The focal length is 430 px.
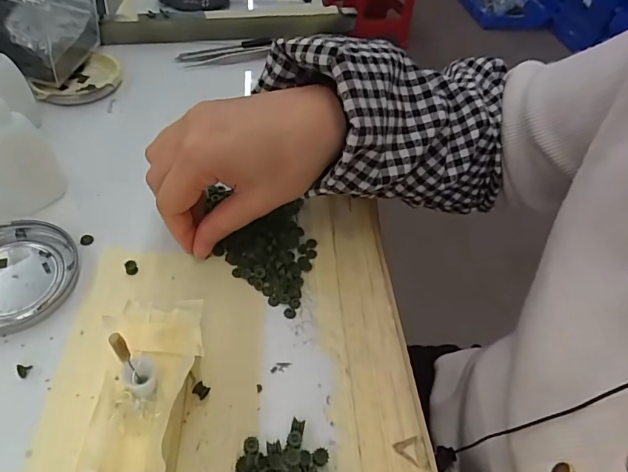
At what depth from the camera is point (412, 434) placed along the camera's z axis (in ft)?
0.754

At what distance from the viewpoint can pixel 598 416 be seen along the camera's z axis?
20.7 cm

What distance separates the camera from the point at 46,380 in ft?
0.703

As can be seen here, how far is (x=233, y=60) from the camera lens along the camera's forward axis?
442 mm

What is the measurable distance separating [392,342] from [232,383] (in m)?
0.097

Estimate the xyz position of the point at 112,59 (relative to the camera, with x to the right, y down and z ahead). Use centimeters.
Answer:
(-19.6, -17.1, 40.0)

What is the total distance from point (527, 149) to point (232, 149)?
21.7 centimetres

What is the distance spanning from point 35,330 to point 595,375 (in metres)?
0.284

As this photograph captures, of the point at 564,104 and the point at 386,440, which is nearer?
the point at 386,440

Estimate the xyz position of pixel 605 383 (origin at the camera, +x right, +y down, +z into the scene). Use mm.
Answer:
(126, 65, 207)

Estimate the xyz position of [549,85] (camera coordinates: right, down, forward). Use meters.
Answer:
(0.155, -0.100, 0.311)

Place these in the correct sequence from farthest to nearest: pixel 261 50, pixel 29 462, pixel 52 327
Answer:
pixel 261 50 > pixel 52 327 > pixel 29 462

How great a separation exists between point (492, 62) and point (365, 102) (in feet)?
0.558

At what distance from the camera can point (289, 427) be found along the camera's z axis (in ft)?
0.723

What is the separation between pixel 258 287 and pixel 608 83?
0.753ft

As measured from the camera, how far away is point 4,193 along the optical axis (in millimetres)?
260

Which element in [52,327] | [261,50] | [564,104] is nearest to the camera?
[52,327]

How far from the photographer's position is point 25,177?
266mm

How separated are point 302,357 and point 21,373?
5.96 inches

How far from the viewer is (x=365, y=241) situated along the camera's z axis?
30.8 cm

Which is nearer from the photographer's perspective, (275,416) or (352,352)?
(275,416)

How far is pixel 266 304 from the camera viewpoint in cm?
26.6

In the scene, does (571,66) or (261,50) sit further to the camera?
(261,50)
